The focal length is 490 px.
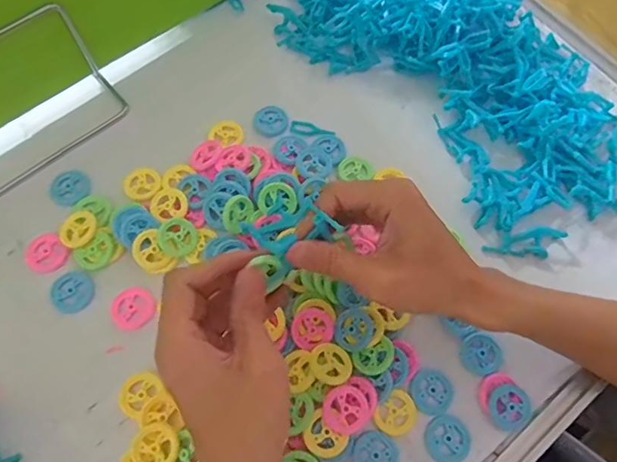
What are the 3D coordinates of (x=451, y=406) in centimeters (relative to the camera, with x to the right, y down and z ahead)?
(10.0, 12.2, 33.9)

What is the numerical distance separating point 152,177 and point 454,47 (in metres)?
0.273

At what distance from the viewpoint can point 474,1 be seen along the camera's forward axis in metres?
0.416

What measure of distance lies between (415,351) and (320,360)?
7.1 cm

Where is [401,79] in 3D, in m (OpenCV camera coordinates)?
(0.086, -0.140, 0.444)

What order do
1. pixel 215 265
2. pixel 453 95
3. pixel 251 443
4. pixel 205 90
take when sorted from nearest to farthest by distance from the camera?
pixel 251 443, pixel 215 265, pixel 453 95, pixel 205 90

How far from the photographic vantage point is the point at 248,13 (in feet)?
1.555

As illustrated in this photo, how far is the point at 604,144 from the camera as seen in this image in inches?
16.26

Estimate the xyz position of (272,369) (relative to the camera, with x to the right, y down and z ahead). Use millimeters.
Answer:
(-18, 72, 256)

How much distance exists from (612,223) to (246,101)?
353 mm

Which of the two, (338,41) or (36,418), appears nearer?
(36,418)

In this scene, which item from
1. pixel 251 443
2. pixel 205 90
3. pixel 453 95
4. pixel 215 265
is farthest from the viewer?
pixel 205 90

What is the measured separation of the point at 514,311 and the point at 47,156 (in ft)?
1.264

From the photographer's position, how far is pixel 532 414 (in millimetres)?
333

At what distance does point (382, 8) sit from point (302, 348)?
0.994ft

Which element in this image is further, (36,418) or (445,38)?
(445,38)

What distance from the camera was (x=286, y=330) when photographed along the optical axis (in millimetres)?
353

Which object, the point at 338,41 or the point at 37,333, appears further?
the point at 338,41

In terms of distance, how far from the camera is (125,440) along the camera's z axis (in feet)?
1.100

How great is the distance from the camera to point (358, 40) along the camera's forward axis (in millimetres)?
439

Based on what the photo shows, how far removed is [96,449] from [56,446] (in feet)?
0.088

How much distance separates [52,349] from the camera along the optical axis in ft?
1.161

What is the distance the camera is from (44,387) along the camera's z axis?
0.345 meters
